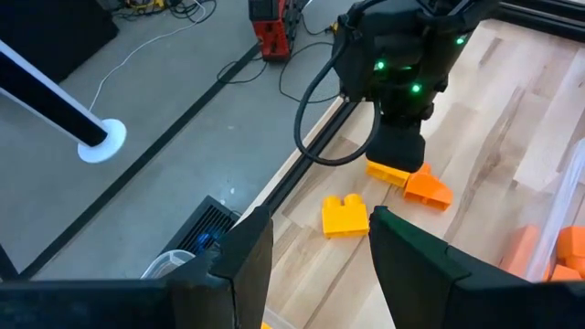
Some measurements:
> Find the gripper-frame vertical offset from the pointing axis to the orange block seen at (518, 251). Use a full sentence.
The up/down move of the end effector in its own frame that lines it up with the orange block seen at (518, 251) is 16.7 cm down.
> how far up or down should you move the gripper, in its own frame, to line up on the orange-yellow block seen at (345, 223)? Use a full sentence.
The up/down move of the end effector in its own frame that lines it up with the orange-yellow block seen at (345, 223) is 16.4 cm down.
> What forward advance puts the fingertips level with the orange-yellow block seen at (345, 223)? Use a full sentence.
The orange-yellow block seen at (345, 223) lies ahead of the gripper tips, along the gripper axis, by 27.5 cm.
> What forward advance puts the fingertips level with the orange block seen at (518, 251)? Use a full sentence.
The orange block seen at (518, 251) lies ahead of the gripper tips, along the gripper axis, by 21.1 cm.
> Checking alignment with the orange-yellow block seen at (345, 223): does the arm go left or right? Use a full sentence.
To reach the orange-yellow block seen at (345, 223), the hand has to go right.
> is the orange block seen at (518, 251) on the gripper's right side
yep
